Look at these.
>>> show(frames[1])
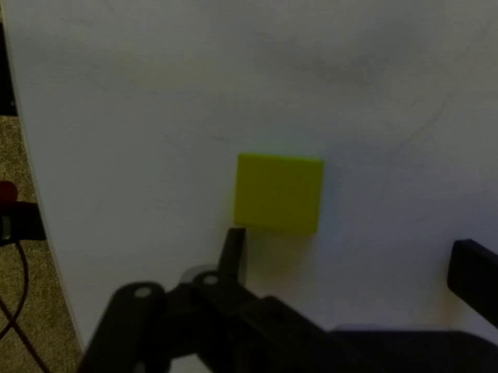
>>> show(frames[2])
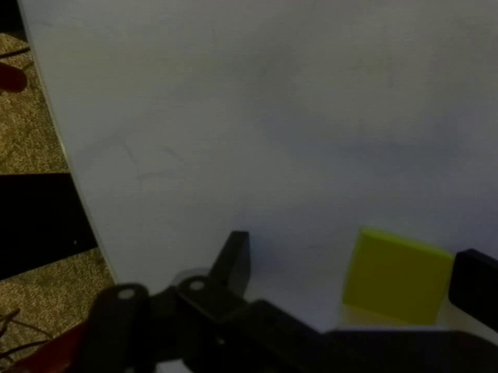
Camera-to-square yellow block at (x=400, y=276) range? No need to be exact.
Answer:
approx. 5 inches
